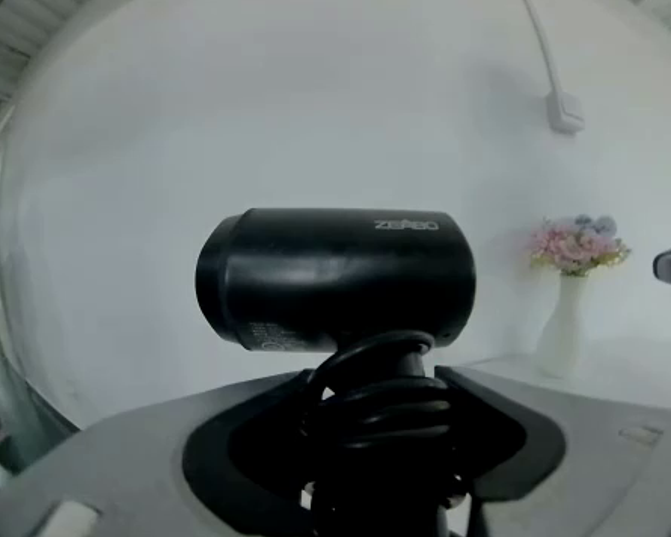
Taking depth into account, the hair dryer at pixel (x=335, y=275) and point (x=549, y=231) are 16.7 inches apart.
The distance separating point (x=251, y=276) and point (x=385, y=100) is roughly 18.6 inches.
The depth of point (x=251, y=276) is 4.1 inches.
The picture puts point (x=278, y=397) at a depth of 3.3 inches.
Looking through the camera, the hair dryer at pixel (x=335, y=275) is about 3.9 inches away.
Comparing point (x=208, y=94) and point (x=549, y=231), the more distant object is point (x=208, y=94).
Along the camera's viewing axis, point (x=385, y=100) is 15.5 inches out.
